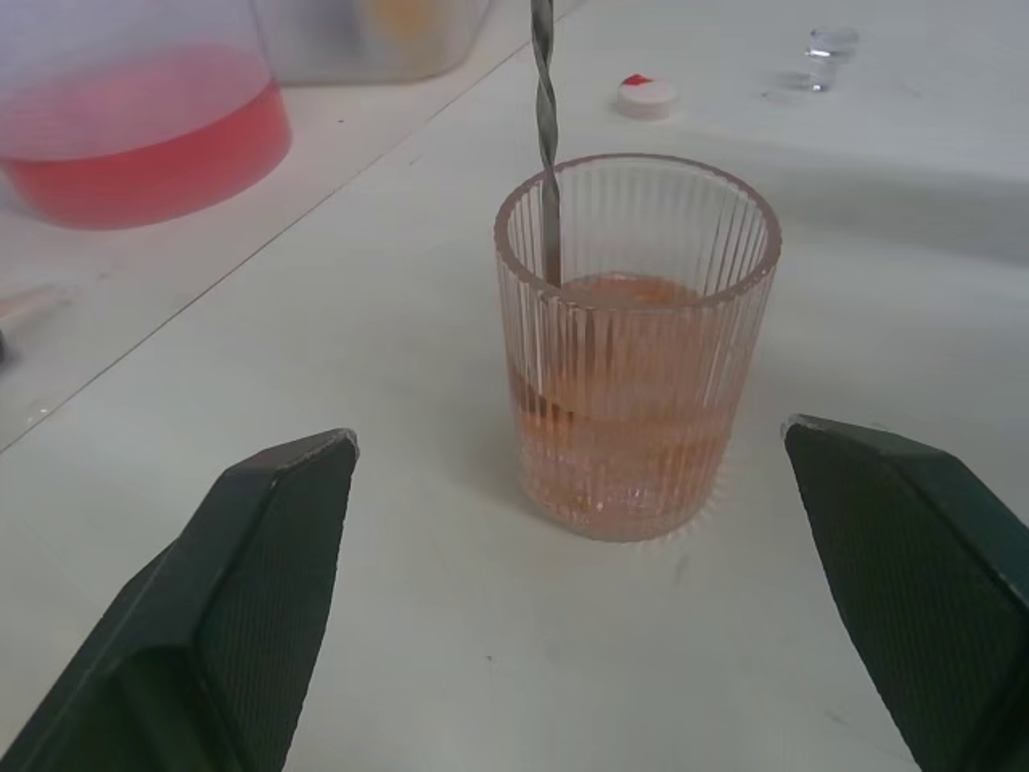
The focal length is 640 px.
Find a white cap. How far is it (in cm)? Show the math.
Pixel: (645, 97)
Endpoints: (618, 96), (676, 96)
Span in the image = 676 - 618 = 58 px
True span: about 3.6 cm
Distance = focal length * true span / span in the image = 640 * 3.6 / 58 = 39.7 cm
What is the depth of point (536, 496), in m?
0.21
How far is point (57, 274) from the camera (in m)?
0.34
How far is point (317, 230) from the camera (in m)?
0.35
